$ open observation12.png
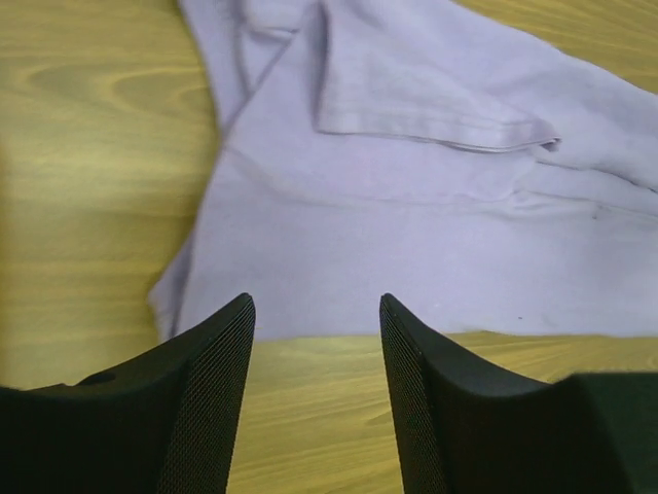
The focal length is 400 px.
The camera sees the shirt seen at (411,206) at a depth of 29.1 cm.
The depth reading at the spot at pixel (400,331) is 10.7 cm.
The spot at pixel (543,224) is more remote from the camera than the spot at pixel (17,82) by 16.2 cm.
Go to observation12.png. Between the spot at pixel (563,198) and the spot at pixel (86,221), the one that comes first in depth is the spot at pixel (86,221).
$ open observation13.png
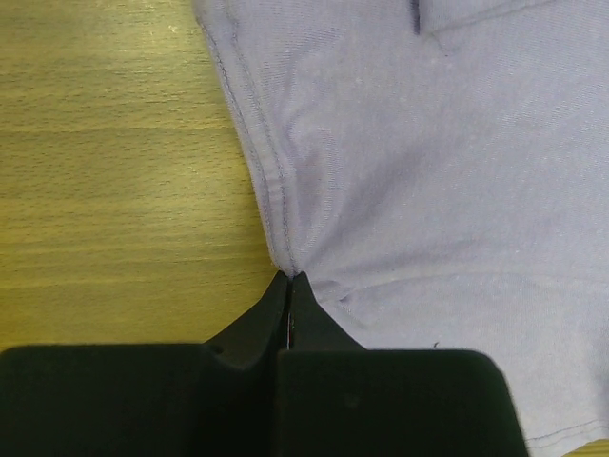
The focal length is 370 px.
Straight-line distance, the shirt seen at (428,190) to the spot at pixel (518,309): 8.3 cm.
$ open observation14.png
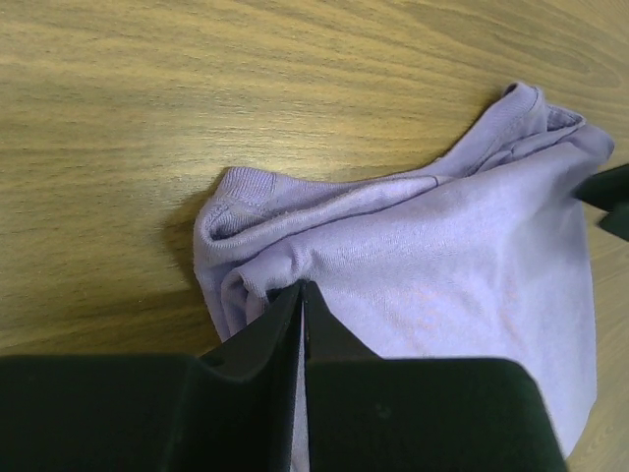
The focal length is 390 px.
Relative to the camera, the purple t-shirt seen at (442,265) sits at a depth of 19.0 cm.
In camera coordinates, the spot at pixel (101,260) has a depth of 11.7 cm.
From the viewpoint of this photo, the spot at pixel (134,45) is 11.4 cm away.
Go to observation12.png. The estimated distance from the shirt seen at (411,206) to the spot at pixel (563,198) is 16.7 cm.
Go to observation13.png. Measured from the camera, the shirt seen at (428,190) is 15.4 cm away.
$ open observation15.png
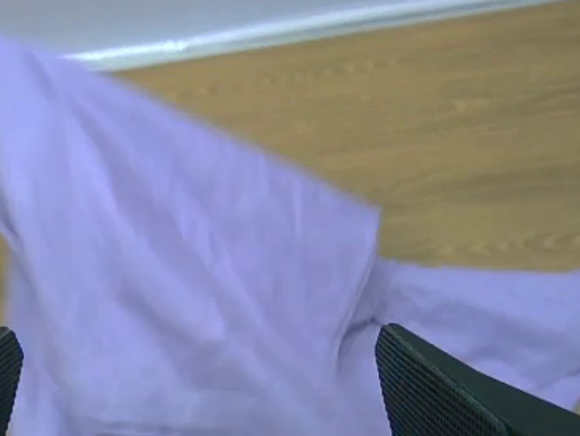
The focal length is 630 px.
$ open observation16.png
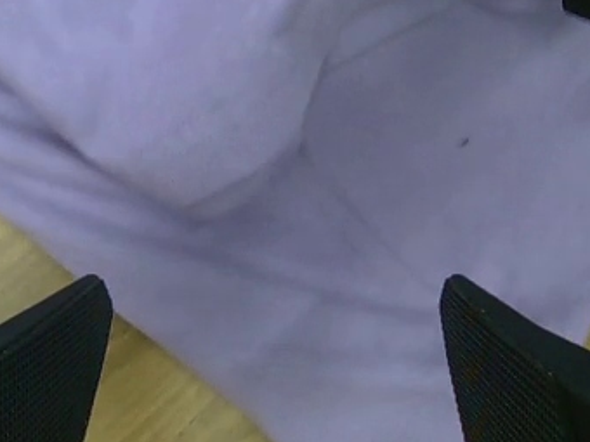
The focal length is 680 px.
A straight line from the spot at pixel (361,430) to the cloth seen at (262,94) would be 12.0 cm long.
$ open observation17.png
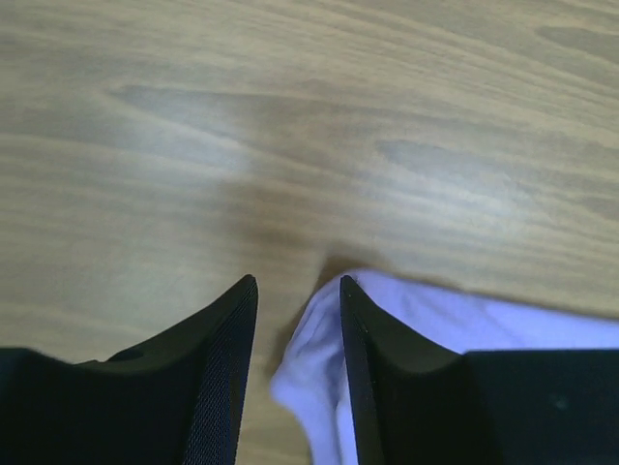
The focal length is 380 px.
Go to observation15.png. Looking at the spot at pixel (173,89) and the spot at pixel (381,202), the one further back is the spot at pixel (173,89).
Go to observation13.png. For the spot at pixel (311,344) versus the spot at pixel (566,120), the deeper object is the spot at pixel (566,120).
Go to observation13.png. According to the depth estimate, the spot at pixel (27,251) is 15.8 cm from the camera.
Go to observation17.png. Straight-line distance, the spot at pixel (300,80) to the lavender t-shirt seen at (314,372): 14.8 cm.
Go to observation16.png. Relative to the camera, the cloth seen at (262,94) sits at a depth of 21.4 cm.
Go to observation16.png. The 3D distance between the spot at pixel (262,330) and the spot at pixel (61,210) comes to 7.4 cm.
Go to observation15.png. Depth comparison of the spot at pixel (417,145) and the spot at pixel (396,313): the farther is the spot at pixel (417,145).
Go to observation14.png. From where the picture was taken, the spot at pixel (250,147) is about 14.1 cm away.
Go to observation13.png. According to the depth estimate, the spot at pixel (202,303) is 17.5 cm from the camera.
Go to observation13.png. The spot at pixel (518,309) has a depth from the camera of 18.4 cm.
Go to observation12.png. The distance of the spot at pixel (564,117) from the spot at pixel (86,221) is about 37.4 cm.
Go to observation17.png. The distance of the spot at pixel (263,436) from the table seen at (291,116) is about 17.8 cm.
